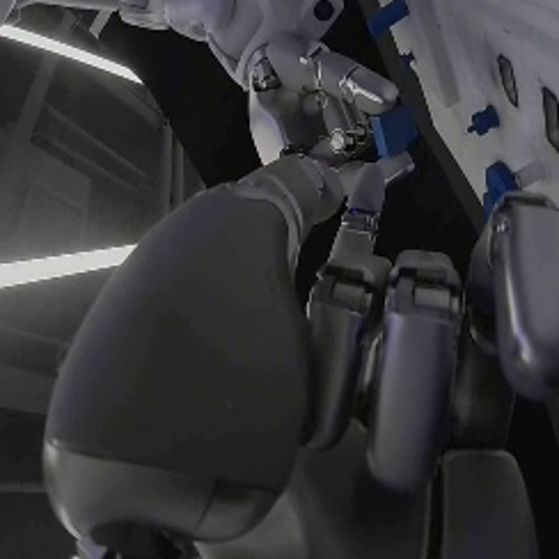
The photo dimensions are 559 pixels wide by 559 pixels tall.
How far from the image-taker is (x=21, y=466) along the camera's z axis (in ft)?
5.25

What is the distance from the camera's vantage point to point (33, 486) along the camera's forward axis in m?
1.60

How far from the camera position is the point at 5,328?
69.58 inches

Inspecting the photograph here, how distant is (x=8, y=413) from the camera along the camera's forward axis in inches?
63.78

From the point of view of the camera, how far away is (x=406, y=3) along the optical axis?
185 millimetres

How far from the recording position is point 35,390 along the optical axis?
1754 mm

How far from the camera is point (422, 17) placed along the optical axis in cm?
17.6
